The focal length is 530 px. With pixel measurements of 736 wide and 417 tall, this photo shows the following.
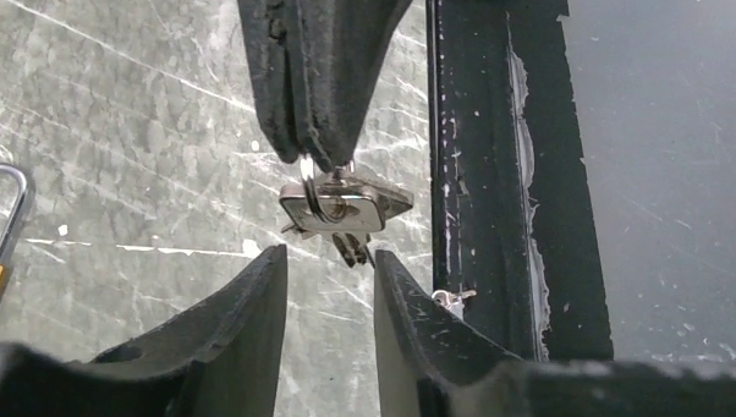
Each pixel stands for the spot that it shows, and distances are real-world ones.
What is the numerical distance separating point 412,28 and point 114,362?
1.401ft

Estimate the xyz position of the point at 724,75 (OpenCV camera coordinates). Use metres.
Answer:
(0.328, -0.123, 0.489)

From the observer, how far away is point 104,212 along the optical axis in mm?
357

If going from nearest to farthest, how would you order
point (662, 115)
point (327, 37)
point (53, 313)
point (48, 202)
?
point (327, 37)
point (53, 313)
point (48, 202)
point (662, 115)

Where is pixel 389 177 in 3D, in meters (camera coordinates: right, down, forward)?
(0.016, -0.023, 0.401)

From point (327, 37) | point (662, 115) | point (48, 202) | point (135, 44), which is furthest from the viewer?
point (662, 115)

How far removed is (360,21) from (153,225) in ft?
1.050

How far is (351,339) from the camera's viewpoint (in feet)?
1.159

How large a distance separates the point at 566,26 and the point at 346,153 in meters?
0.463

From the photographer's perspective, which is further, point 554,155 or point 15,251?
point 554,155

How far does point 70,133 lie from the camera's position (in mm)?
373

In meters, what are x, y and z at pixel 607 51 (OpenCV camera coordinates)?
(0.215, -0.141, 0.476)

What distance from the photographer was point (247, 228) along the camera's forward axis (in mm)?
369

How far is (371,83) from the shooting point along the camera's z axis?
3.34 inches

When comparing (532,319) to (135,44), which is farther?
(135,44)

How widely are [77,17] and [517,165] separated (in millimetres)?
369

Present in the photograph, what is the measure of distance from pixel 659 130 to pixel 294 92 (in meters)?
0.458

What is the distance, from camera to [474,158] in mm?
416

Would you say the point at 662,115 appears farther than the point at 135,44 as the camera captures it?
Yes

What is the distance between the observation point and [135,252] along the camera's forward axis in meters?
0.351

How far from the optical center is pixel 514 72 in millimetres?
450

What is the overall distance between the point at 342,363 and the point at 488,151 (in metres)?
0.199

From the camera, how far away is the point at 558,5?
0.486 meters
